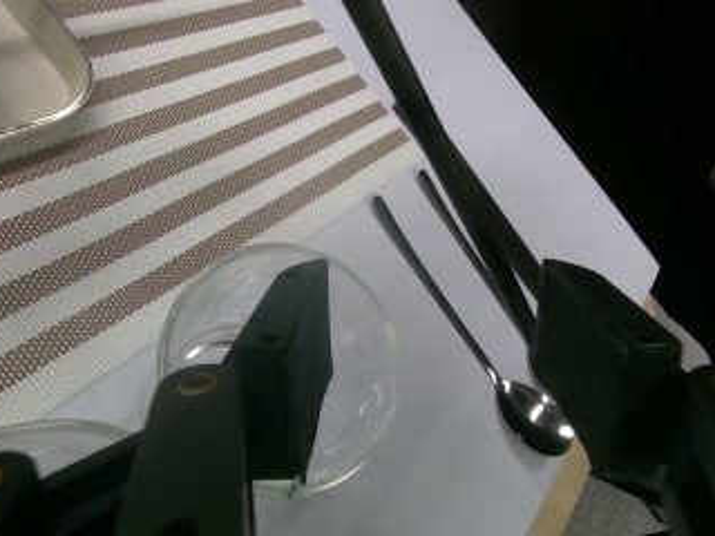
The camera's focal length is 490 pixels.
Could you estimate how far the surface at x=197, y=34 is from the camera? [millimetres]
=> 273 millimetres
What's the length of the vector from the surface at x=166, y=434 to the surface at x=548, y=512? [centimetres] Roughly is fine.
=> 28 centimetres
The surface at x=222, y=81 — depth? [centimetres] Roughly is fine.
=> 27 centimetres
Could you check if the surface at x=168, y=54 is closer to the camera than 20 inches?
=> yes
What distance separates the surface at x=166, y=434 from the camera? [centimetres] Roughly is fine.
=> 6 centimetres
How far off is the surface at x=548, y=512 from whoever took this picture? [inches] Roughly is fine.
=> 11 inches
